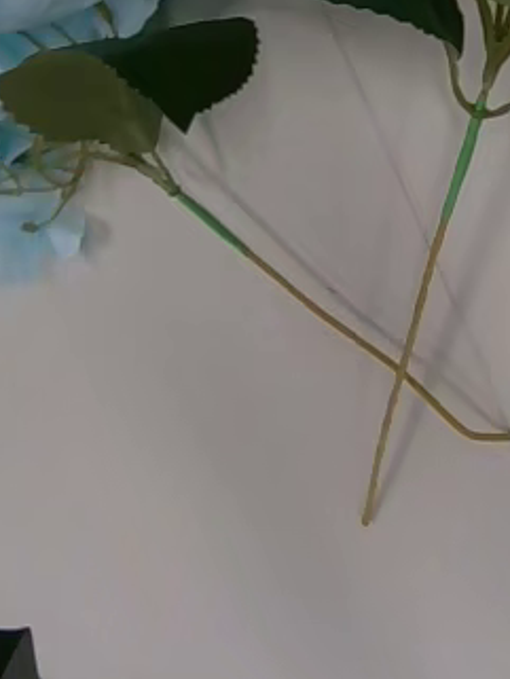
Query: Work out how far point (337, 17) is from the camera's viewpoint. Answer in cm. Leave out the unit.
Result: 27.1
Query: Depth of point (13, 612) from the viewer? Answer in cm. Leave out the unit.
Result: 56.7
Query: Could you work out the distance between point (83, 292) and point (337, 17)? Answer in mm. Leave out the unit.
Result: 183
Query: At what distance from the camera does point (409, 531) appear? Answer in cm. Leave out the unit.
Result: 37.6
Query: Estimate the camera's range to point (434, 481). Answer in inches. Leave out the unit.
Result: 14.0
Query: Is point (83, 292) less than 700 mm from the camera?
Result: Yes.
